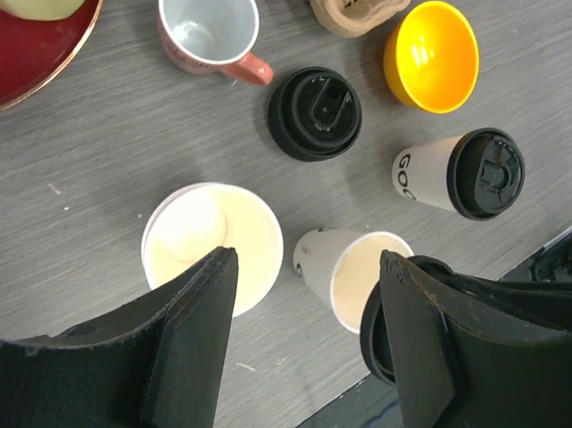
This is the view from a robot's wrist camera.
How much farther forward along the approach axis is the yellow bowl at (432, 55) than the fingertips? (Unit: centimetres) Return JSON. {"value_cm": 32.7}
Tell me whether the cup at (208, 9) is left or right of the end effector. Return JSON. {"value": "left"}
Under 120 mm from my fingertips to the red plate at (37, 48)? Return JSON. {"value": false}
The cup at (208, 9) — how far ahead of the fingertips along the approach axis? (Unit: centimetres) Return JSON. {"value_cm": 24.6}
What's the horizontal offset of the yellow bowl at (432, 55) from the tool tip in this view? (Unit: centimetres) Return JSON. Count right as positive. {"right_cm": 13.7}
